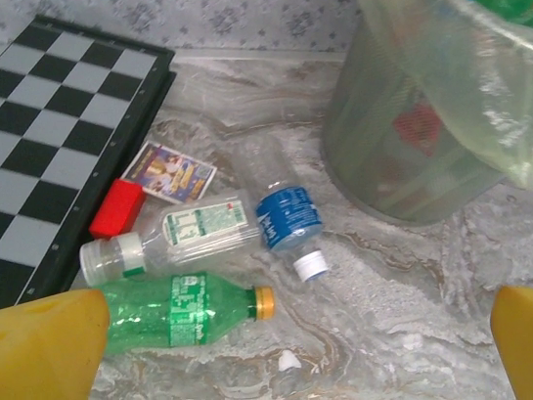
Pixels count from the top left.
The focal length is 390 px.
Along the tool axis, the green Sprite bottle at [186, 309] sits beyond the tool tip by 164 mm.
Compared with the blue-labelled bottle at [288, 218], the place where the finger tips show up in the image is lower.
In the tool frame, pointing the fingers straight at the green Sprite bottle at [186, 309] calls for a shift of 91 mm left and 171 mm down.
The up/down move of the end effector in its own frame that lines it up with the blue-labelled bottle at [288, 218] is 138 mm down.
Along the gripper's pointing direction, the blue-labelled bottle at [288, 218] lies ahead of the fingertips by 250 mm.
